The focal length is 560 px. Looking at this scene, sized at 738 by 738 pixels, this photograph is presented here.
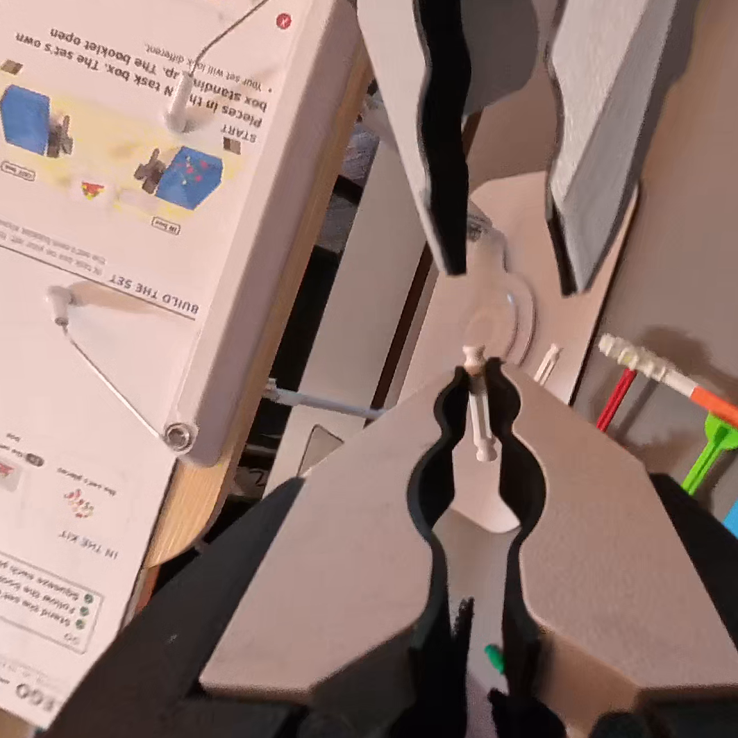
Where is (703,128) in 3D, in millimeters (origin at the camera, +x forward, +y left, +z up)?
(271, -174, 121)

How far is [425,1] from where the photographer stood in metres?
0.13

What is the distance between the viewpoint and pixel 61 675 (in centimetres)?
27.8

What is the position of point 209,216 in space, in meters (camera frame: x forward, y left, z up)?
(0.269, 0.062, 0.062)

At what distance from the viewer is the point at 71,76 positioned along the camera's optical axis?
291 mm

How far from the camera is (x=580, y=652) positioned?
0.06m

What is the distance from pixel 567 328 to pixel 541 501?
246 millimetres

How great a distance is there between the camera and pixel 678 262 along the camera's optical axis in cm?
26.0

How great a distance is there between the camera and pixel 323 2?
0.771 ft

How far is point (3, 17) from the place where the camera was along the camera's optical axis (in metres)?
0.30

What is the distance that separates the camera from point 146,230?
0.910ft

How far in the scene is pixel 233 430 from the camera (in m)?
0.26

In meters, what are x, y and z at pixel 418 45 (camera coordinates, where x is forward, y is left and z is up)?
(0.134, -0.014, 0.071)
